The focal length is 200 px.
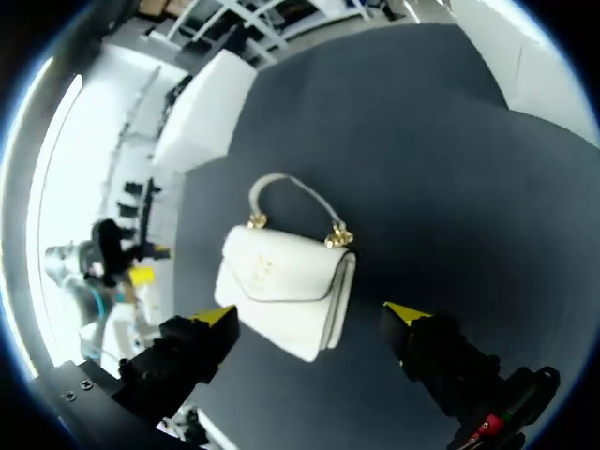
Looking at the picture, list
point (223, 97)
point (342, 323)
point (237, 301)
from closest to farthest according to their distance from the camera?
point (342, 323) → point (237, 301) → point (223, 97)

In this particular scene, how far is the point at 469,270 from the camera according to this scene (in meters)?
0.161

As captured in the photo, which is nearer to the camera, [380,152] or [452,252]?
[452,252]

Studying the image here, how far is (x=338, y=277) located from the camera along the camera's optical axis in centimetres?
20.8

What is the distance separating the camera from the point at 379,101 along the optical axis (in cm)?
24.1

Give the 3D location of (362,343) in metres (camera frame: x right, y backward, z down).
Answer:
(0.066, -0.217, 0.137)

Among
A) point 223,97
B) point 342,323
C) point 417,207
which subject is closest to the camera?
point 417,207

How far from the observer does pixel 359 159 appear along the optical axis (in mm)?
251

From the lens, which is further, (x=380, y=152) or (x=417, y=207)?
(x=380, y=152)

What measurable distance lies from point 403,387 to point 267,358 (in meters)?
0.231

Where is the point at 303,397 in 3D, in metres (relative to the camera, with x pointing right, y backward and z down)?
(-0.011, -0.249, 0.271)

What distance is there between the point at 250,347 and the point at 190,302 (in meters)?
0.283

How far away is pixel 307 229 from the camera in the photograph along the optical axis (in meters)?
0.283

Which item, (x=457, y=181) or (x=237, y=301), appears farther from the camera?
(x=237, y=301)

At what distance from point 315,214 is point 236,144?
0.305 metres

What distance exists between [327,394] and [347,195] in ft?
0.963

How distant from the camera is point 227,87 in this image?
15.78 inches

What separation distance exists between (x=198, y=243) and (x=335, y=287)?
424 millimetres

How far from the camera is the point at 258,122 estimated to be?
396 millimetres

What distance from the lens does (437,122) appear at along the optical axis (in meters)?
0.192

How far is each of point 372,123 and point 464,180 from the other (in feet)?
0.490

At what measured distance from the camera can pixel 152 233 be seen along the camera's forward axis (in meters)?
1.545

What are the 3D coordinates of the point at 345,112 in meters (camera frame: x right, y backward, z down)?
(0.056, -0.272, -0.192)
